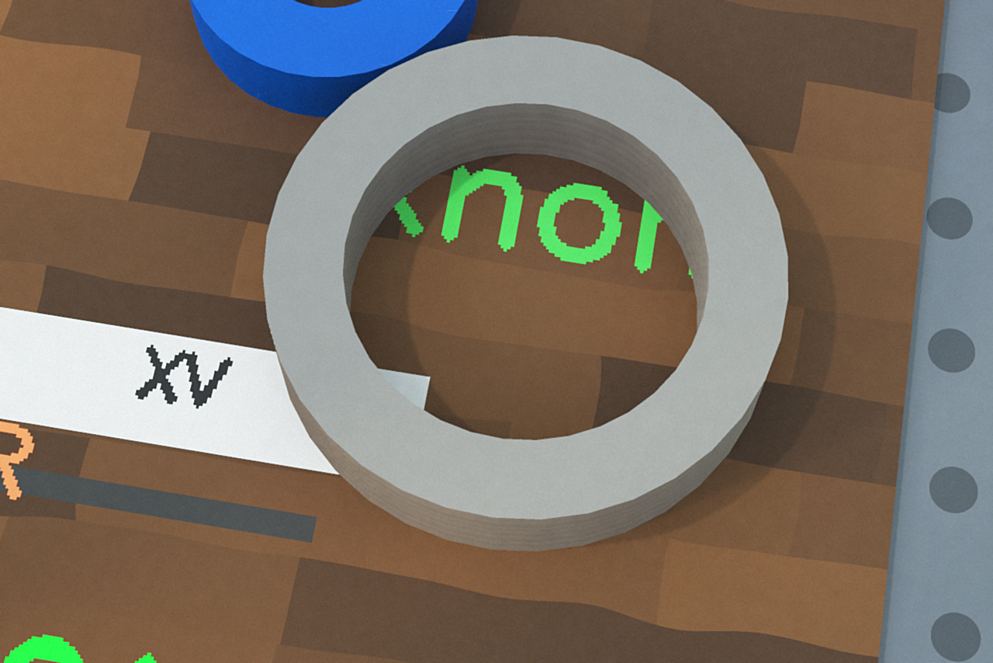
viewer distance to the spot at column 713, row 311	0.412 m
depth reading for the spot at column 38, row 525	0.419 m
3D distance between the spot at column 328, row 176 and the spot at column 226, row 119	0.044 m
depth reading for the spot at column 328, row 176	0.422 m
the spot at column 680, row 101 range from camera	0.430 m
the spot at column 226, row 119 distance to camera	0.454 m
camera-to-spot at column 397, row 395 distance	0.405 m
